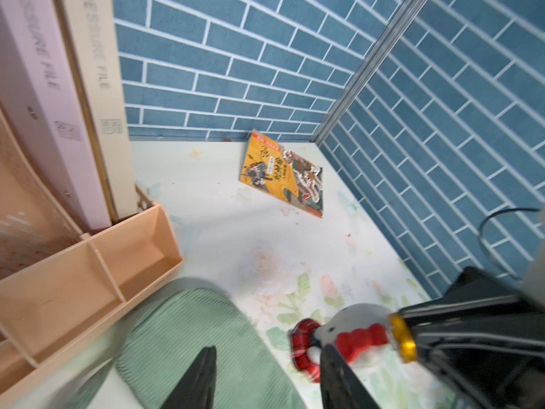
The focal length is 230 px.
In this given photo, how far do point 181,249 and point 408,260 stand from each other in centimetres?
63.4

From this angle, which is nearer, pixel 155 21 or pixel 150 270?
pixel 150 270

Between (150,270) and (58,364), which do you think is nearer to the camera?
(58,364)

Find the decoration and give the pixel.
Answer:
[348, 336]

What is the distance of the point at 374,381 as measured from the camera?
391 mm

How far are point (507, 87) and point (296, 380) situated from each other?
2.195ft

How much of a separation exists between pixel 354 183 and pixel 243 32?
51.3 cm

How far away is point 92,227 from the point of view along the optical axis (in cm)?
23.3

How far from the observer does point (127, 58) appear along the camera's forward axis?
365mm

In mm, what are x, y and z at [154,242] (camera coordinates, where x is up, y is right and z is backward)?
(-52, -170, -323)

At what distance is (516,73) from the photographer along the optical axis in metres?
0.482

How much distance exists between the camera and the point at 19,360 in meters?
0.201

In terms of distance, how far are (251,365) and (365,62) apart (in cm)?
73.0

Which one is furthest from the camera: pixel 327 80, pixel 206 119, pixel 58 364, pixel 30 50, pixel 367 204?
pixel 367 204

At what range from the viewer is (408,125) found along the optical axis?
62.7cm

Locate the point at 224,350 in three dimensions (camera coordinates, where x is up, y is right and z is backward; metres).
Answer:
(-0.185, -0.065, -0.299)

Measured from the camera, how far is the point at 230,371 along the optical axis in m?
0.285

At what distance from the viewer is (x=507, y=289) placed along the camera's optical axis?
14.4cm
